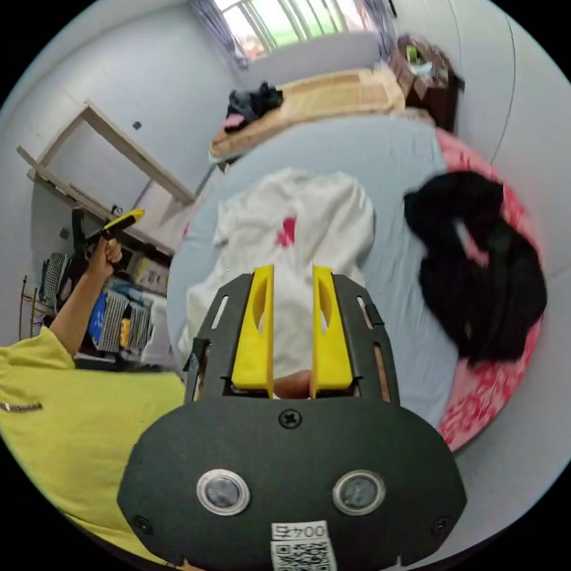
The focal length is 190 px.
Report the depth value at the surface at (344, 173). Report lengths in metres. 0.652 m
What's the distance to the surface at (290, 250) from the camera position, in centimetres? 64.8 cm
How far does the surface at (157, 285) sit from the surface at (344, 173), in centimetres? 262.0 cm
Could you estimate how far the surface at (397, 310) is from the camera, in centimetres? 46.6 cm
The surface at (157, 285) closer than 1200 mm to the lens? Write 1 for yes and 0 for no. 0
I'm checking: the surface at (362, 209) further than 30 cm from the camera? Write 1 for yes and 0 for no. 1
